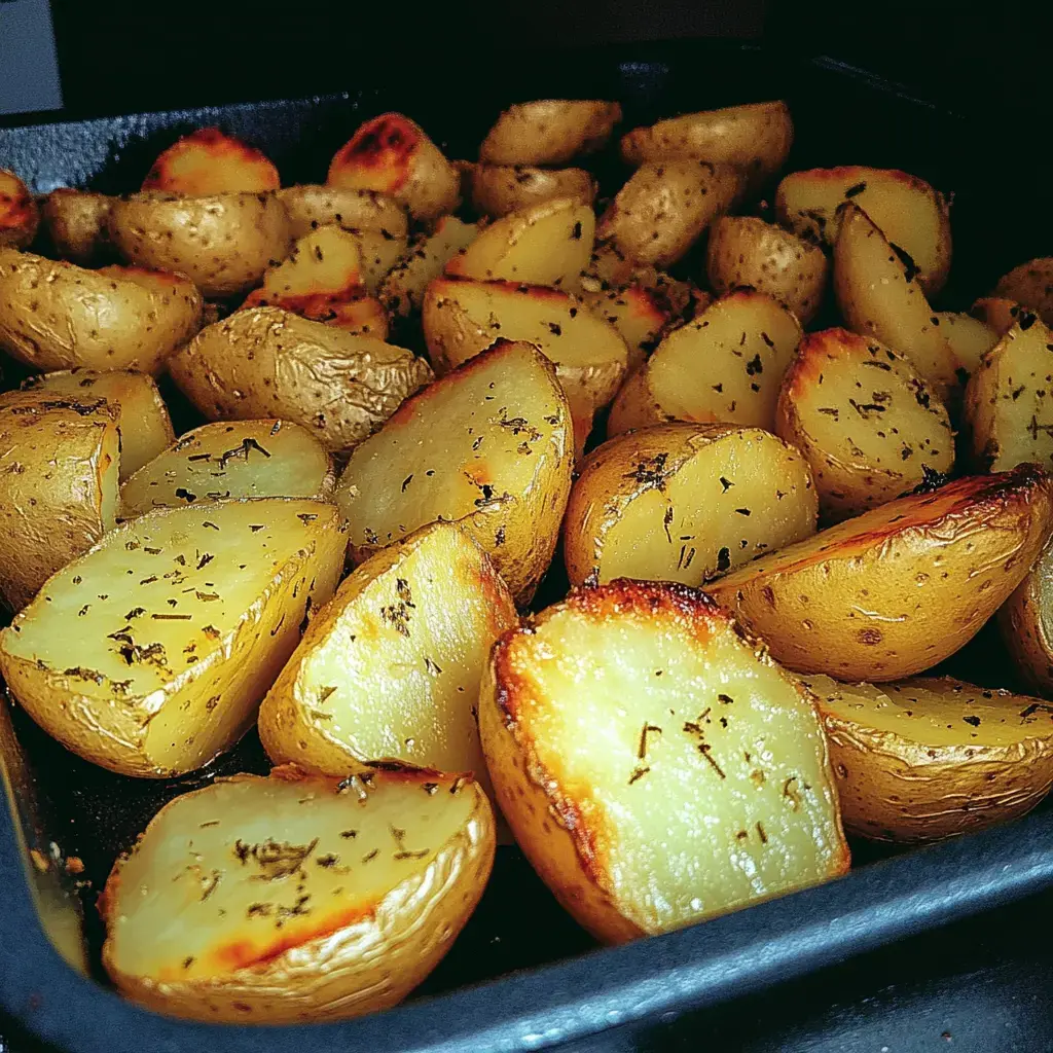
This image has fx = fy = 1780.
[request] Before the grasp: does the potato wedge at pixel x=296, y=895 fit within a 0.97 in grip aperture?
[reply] no
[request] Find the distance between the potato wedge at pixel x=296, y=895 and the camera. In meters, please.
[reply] Estimated at 0.276 m.
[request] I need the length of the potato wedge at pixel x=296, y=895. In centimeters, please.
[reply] Around 6.2 cm long.
